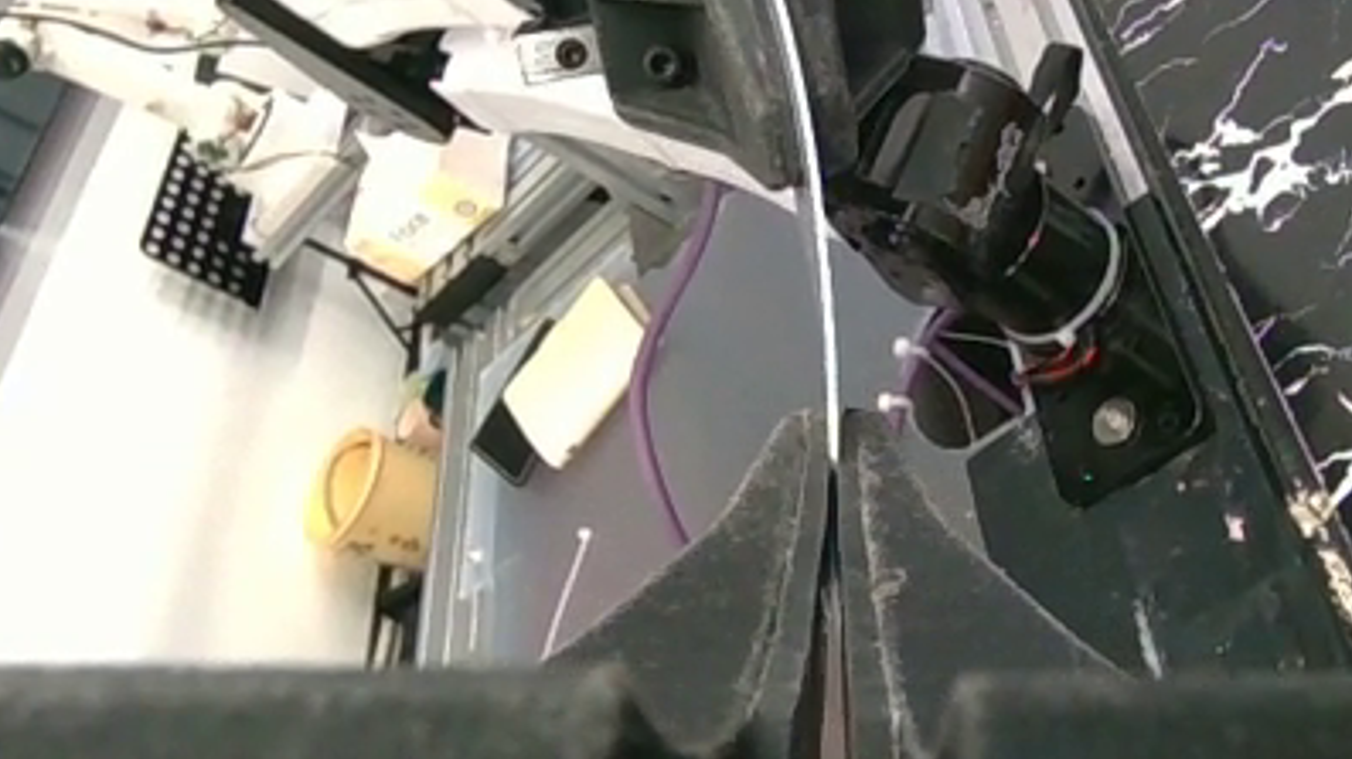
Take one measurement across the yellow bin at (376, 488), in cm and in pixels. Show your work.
Physical size ≈ 21.9 cm
Opposite edges: (362, 553), (394, 439)
Apparent size = √((394 − 362)² + (553 − 439)²) = 118 px
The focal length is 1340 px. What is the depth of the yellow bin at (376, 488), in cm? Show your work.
Distance = focal length × physical size / apparent size = 1340 × 21.9 / 118 = 248.7 cm
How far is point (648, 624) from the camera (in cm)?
8.7
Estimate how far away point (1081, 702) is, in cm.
3.3
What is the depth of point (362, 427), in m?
2.629
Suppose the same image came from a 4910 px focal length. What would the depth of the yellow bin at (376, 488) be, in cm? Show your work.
Distance = focal length × physical size / apparent size = 4910 × 21.9 / 118 = 911.3 cm
